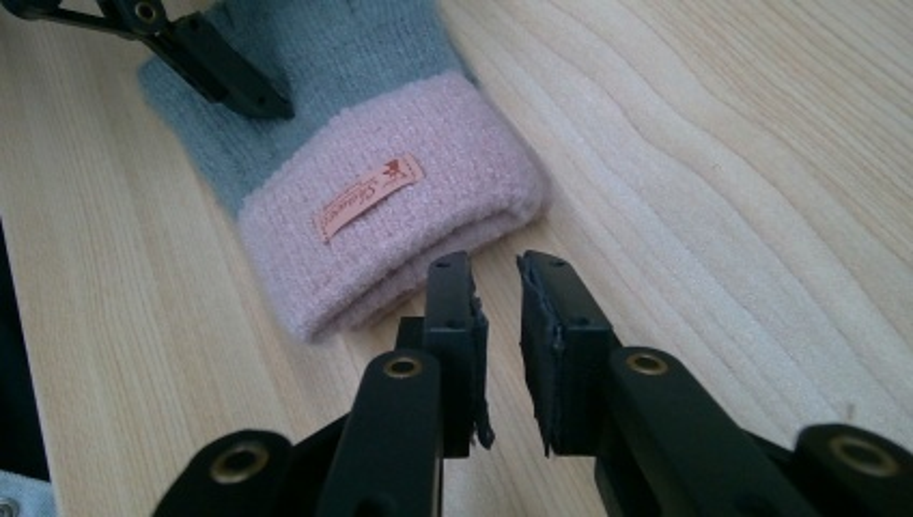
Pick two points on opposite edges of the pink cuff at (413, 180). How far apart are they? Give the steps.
Physical size ≈ 9.0 cm
Edge pixels: (261, 275), (505, 123)
Apparent size = √((505 − 261)² + (275 − 123)²) = 287 px
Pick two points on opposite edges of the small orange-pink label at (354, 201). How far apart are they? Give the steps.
Physical size ≈ 3.4 cm
Edge pixels: (317, 226), (414, 162)
Apparent size = √((414 − 317)² + (226 − 162)²) = 116 px
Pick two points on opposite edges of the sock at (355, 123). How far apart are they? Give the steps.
Physical size ≈ 10.0 cm
Edge pixels: (224, 205), (457, 61)
Apparent size = √((457 − 224)² + (205 − 61)²) = 274 px
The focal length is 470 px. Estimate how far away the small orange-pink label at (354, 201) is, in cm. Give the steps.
Depth = focal length × physical size / apparent size = 470 × 3.4 / 116 = 13.8 cm
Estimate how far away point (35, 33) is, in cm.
22.5
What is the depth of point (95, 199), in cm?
18.8
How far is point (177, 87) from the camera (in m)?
0.183
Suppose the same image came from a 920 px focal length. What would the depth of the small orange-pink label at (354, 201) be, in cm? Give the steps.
Depth = focal length × physical size / apparent size = 920 × 3.4 / 116 = 27.0 cm
